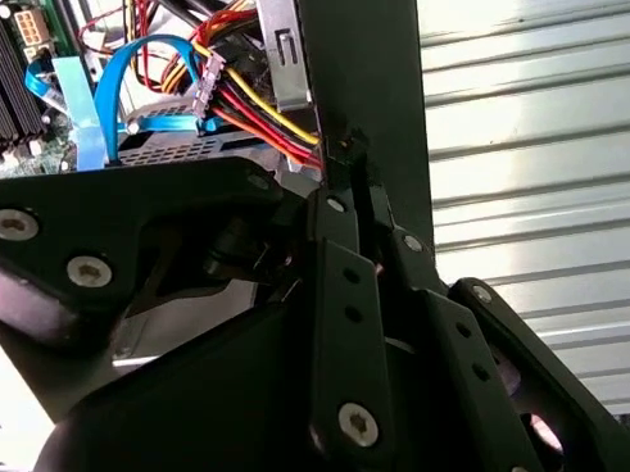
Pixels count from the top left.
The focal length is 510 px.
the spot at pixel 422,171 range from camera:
17.9 centimetres
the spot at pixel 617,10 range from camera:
31.1 centimetres
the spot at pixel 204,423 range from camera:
6.6 centimetres
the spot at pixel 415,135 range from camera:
17.2 centimetres
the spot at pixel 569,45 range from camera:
32.2 centimetres
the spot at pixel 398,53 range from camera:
15.8 centimetres
